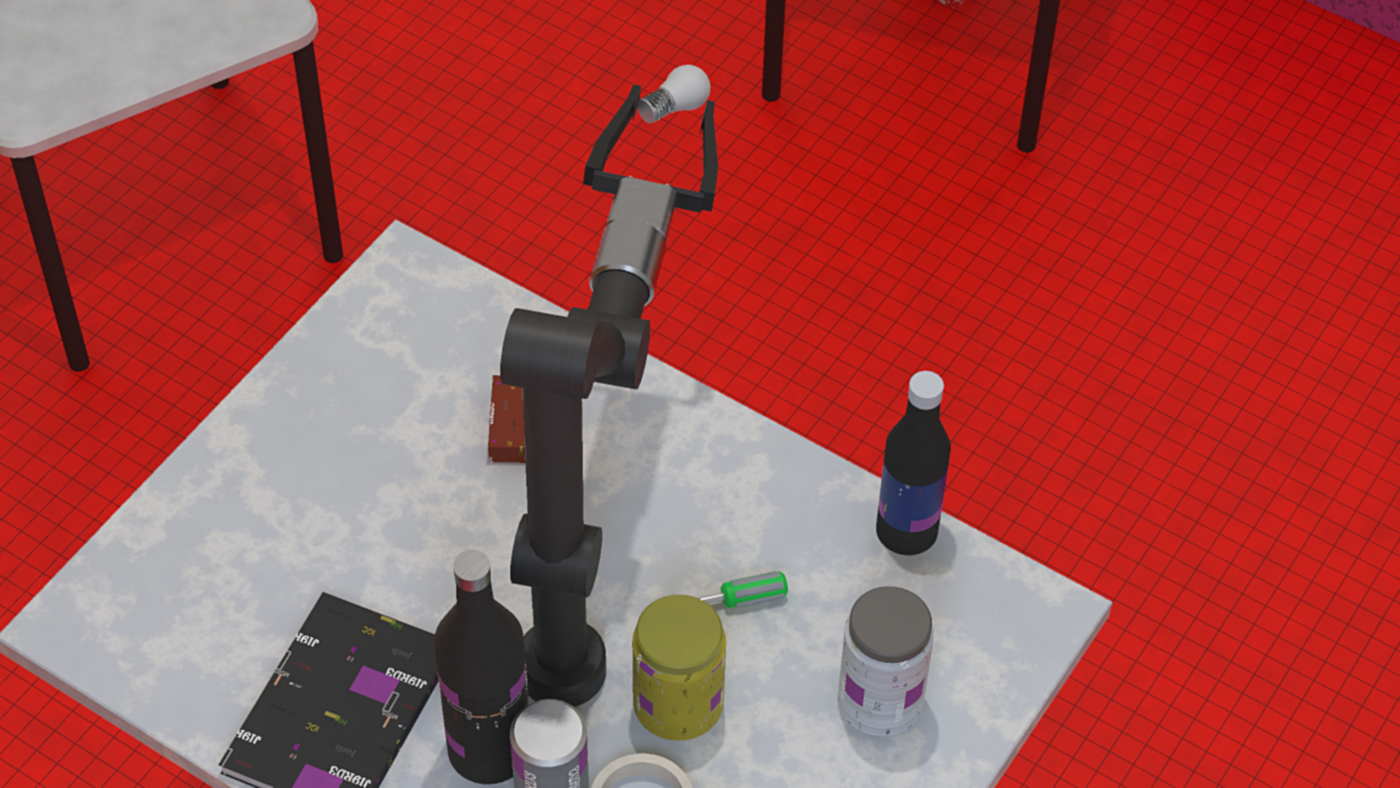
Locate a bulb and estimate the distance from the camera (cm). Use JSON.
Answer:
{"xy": [676, 94], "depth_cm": 253.8}

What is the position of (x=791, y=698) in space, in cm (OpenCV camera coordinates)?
(8.4, 27.9, 248.8)

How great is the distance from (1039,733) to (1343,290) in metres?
0.852

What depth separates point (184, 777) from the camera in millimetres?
3298

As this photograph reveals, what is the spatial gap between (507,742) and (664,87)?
2.061ft

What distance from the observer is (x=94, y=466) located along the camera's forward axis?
3.571 m

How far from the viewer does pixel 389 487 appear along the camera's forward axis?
2622 millimetres

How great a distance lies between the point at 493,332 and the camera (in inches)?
107.76

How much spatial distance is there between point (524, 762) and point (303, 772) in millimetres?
228

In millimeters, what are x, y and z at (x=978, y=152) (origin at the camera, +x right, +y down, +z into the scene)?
(402, -349, 3923)

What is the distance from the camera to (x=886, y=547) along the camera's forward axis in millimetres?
2588

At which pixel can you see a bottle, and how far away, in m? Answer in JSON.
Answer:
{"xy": [914, 471], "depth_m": 2.473}

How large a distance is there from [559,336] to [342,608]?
52.7 cm

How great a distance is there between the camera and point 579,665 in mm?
2460

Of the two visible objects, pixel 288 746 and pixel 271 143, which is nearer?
pixel 288 746

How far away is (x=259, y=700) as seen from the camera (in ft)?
8.071

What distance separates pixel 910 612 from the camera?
237.9 centimetres

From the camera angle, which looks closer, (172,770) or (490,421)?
(490,421)

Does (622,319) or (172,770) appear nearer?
(622,319)
